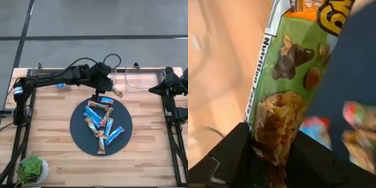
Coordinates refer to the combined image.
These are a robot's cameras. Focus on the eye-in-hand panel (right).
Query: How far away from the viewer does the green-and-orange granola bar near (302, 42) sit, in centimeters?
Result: 8.0
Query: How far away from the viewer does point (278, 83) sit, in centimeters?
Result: 8.3
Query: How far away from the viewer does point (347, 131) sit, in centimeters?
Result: 30.7
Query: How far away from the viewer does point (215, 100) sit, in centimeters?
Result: 37.7
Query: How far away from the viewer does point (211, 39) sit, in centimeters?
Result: 40.0
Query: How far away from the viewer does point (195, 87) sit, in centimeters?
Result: 39.0
